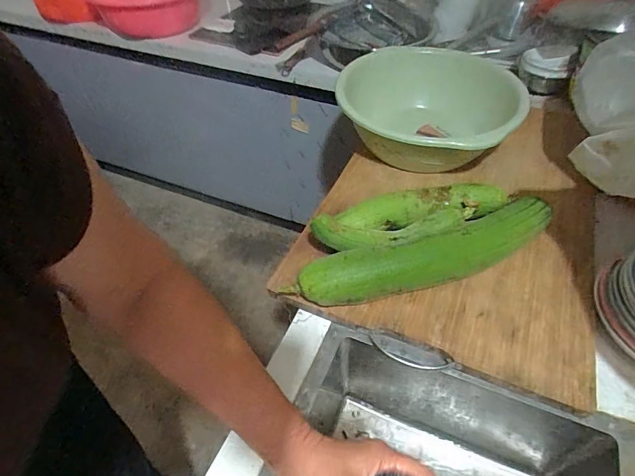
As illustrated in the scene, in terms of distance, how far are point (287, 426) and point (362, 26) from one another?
1.05 metres

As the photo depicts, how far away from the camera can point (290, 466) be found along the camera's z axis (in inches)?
12.85

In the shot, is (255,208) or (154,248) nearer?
(154,248)

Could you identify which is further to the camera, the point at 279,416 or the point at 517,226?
the point at 517,226

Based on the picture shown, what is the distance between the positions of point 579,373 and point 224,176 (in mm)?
1336

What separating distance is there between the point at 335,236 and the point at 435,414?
1.022 ft

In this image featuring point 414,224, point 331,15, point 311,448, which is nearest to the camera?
point 311,448

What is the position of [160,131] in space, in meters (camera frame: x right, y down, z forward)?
(-0.575, -0.391, 1.448)

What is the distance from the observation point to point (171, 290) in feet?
1.17

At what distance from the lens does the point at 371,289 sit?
0.49 m

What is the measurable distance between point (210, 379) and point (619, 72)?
76.2 centimetres

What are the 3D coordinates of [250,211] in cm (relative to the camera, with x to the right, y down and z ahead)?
(-27.9, -11.2, 163.9)

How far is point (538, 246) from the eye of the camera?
0.58m

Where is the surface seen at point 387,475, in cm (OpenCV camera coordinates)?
(5.9, 19.8, 32.0)

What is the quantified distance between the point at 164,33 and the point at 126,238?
1090 mm

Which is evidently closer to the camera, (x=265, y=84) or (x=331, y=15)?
(x=331, y=15)

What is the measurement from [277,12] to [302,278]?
0.99 metres

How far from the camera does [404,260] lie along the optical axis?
500 millimetres

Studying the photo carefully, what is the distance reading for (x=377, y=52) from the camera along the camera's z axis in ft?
2.61

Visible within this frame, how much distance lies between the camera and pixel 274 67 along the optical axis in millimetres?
1041

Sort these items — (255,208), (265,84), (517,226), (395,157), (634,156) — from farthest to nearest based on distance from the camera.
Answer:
(255,208), (265,84), (395,157), (517,226), (634,156)

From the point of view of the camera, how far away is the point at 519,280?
1.786 ft

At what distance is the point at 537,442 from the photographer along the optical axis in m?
0.50
